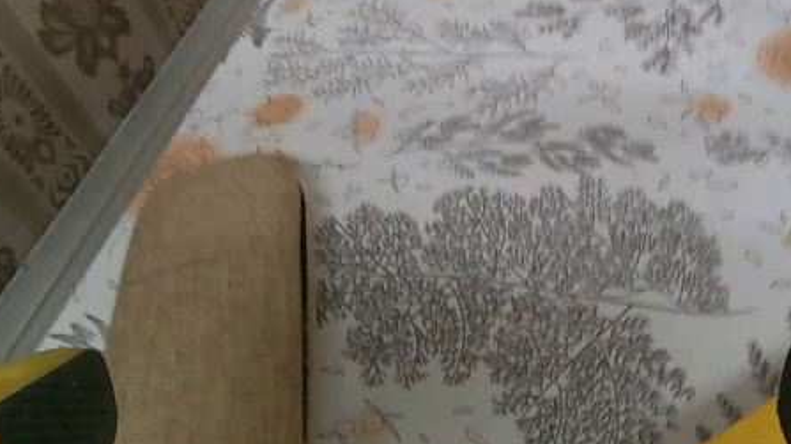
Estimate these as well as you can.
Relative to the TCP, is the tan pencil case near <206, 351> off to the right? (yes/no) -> No
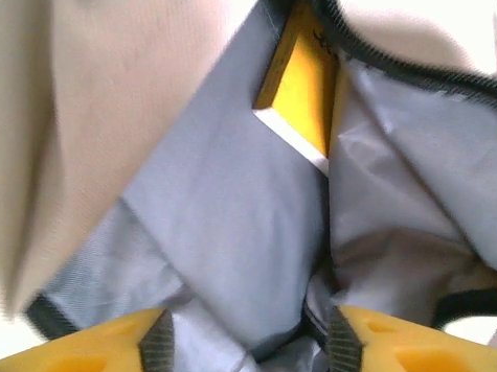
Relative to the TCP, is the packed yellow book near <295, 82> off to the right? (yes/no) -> Yes
